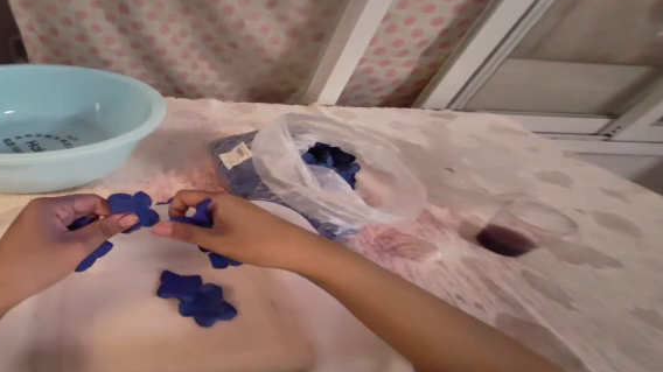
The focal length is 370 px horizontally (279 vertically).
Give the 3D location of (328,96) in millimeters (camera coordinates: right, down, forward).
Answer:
(-5, -256, 859)

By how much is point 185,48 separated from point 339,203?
0.612m

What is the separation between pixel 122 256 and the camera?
12.96 inches

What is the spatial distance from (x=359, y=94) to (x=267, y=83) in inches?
10.17

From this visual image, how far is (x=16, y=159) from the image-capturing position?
30.4 cm

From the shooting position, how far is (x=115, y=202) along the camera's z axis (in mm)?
232

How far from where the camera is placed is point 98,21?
60.5 centimetres

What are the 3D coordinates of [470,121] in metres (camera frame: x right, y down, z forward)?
(0.260, -0.184, 0.961)

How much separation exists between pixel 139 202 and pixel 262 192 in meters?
0.189

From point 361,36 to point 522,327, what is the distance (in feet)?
2.081

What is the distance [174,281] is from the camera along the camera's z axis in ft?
1.095

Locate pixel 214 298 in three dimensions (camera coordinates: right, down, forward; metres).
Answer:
(-0.096, 0.133, 0.324)

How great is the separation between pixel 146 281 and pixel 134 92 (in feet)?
1.131

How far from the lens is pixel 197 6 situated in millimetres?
682

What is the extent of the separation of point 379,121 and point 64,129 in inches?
24.07

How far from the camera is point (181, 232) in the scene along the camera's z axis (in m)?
0.260

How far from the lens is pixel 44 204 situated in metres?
0.191

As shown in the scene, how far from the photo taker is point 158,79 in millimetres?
758
